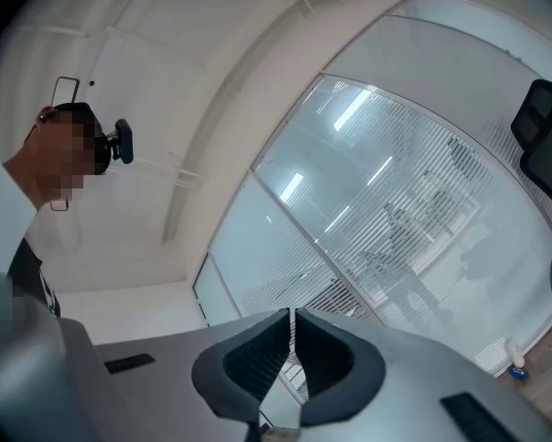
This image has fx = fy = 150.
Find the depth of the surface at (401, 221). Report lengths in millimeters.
570
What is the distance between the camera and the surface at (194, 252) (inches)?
68.2
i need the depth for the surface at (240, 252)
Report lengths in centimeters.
120.3
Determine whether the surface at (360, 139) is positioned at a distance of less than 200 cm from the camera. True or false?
True
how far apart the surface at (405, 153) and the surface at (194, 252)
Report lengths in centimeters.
208.6
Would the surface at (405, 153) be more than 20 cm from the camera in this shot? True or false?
True
